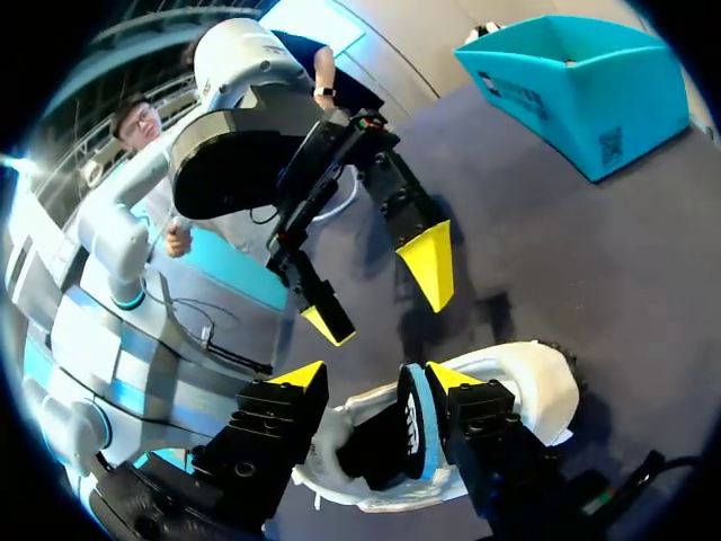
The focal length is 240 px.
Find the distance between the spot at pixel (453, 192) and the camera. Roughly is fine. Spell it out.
Three hundred thirty-two millimetres
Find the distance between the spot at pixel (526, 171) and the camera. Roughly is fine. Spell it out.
Two hundred forty-seven millimetres
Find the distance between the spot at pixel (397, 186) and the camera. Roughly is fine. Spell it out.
One hundred millimetres
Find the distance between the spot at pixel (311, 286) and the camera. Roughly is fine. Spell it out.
One hundred seventy-two millimetres
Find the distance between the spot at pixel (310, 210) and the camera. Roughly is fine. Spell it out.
One hundred fifty-six millimetres
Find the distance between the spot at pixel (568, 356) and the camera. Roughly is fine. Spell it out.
One hundred forty millimetres
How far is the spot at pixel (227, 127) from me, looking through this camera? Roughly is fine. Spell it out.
Seventy-nine millimetres
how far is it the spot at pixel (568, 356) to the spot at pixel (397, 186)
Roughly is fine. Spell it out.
One hundred eighty-seven millimetres
